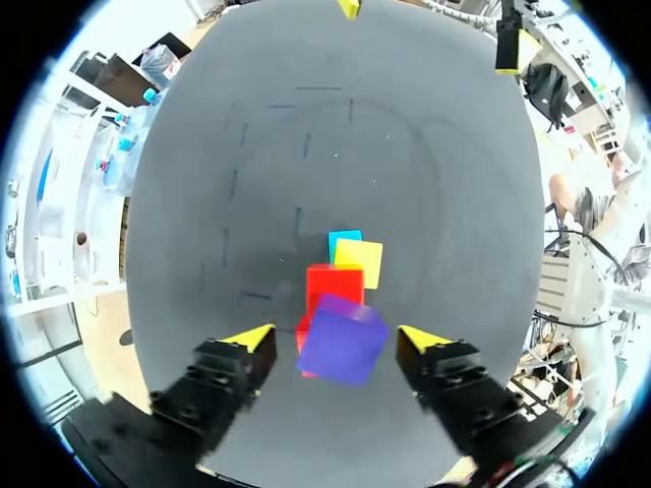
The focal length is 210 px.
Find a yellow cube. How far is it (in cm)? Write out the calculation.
Location: (351, 253)
Endpoints: (333, 261), (380, 266)
Size in pixels = sqrt((380 - 333)^2 + (266 - 261)^2) = 47 px
True size: about 3.1 cm
Distance = focal length * true size / size in pixels = 210 * 3.1 / 47 = 13.9 cm
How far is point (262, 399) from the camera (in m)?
0.23
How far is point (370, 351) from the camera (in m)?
0.07
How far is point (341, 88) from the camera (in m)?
0.22
